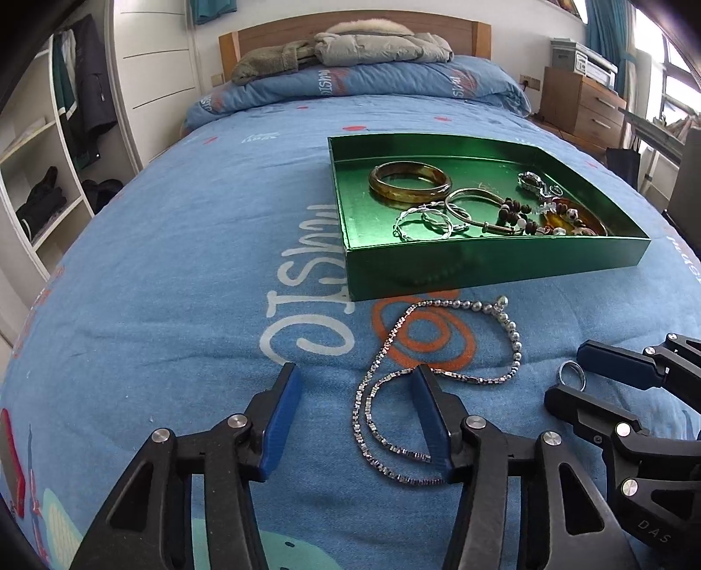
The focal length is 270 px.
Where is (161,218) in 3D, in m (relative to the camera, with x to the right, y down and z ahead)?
(-0.237, -0.098, 0.253)

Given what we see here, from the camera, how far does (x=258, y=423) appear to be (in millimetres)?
74

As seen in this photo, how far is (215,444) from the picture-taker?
62 mm

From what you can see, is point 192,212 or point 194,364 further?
point 192,212

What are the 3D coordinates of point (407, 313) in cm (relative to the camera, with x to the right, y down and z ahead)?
(2.6, 0.7, 13.7)

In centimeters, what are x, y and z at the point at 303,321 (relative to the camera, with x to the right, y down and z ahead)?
(-2.8, 1.2, 13.9)

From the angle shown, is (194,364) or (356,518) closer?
(356,518)

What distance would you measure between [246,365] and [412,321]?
3.41 inches

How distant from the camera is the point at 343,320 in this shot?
13.8cm

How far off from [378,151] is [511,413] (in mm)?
292

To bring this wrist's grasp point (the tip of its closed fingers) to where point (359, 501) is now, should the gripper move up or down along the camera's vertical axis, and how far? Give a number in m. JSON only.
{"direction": "down", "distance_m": 0.045}

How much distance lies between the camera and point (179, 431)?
10.1 cm

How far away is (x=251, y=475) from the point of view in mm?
61

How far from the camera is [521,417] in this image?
9.9 centimetres

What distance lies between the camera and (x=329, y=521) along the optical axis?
0.079 m

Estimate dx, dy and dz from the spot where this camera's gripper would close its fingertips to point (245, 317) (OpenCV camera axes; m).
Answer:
(-0.062, -0.024, 0.012)

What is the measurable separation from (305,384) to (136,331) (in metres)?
0.133

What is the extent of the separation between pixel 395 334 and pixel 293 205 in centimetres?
15.5

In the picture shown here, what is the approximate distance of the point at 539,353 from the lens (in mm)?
117

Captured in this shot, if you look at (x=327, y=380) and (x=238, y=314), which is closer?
(x=327, y=380)

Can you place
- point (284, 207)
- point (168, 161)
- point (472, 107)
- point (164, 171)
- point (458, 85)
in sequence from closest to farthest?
point (284, 207)
point (164, 171)
point (168, 161)
point (472, 107)
point (458, 85)

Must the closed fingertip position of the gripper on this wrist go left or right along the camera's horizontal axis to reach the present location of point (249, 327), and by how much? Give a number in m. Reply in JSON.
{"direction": "left", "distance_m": 0.058}

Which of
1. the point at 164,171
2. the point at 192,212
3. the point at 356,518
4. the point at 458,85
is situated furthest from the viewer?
the point at 458,85

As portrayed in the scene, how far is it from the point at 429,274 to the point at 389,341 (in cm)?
4.1

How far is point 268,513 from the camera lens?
0.265 feet

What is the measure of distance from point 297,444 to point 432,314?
9.2 centimetres

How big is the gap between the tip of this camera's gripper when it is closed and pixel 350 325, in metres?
0.022
